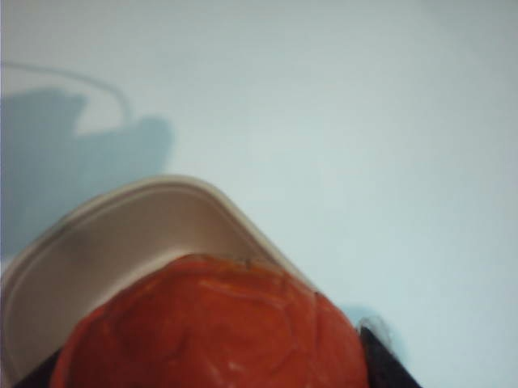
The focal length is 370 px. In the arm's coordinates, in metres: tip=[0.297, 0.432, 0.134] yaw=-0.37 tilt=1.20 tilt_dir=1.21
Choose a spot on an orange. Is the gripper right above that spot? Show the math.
Orange: at (210, 331)
Where the gripper would land: (229, 335)
Error right in the picture ≈ 0.000 m
Error up in the picture ≈ -0.008 m
Picture right, in the arm's axes = (cos(yaw), sin(yaw)) = (cos(-0.37), sin(-0.37)) = (0.932, -0.362)
Picture up, in the arm's axes = (-sin(yaw), cos(yaw)) = (0.362, 0.932)
Move = error right × picture right + error up × picture up = 0.000 × (0.932, -0.362) + (-0.008) × (0.362, 0.932) = (-0.003, -0.007) m
Goal = tip + move = (0.297, 0.432) + (-0.003, -0.007) = (0.294, 0.425) m
Length of the move = √((-0.003)² + (-0.007)²) = 0.008 m
Lined up (within 0.02 m)? 0.008 < 0.02, so yes
